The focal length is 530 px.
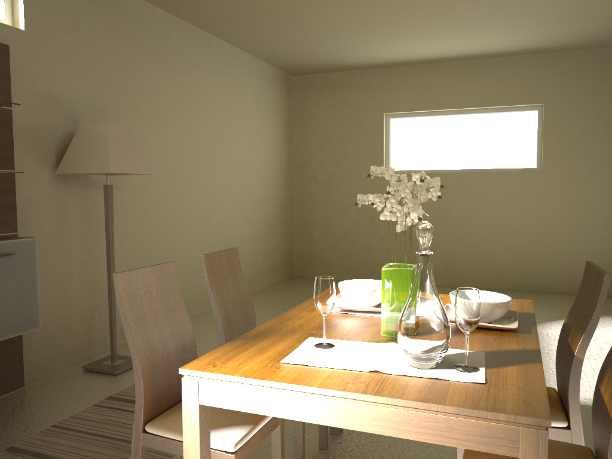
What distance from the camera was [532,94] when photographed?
6.65 metres

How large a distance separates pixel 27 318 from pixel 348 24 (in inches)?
158

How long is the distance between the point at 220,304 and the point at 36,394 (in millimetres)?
1806

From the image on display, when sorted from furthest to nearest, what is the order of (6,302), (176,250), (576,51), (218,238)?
1. (576,51)
2. (218,238)
3. (176,250)
4. (6,302)

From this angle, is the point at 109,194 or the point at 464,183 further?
the point at 464,183

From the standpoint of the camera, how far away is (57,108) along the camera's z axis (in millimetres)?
3827

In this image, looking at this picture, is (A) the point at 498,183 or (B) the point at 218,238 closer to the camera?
(B) the point at 218,238

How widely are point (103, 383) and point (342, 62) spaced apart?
5032 mm

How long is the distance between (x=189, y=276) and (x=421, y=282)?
13.8 feet

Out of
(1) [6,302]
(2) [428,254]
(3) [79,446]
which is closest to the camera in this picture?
(2) [428,254]

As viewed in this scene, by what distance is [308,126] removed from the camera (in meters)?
7.77

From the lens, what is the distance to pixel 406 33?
5699 millimetres

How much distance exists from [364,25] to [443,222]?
2.92 m

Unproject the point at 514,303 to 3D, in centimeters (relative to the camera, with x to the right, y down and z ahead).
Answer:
(96, 34, 244)

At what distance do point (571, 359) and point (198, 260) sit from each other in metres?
4.21

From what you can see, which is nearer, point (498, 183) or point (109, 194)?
point (109, 194)

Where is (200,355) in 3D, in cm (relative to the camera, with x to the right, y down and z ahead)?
(-85, 101, 425)

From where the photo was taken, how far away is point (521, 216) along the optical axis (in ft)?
22.3

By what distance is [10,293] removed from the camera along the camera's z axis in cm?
307

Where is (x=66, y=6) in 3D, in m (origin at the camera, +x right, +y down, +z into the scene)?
(-1.75, -1.63, 3.88)

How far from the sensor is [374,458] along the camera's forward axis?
2596 millimetres

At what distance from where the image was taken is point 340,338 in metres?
1.87

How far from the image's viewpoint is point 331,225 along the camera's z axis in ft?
25.4
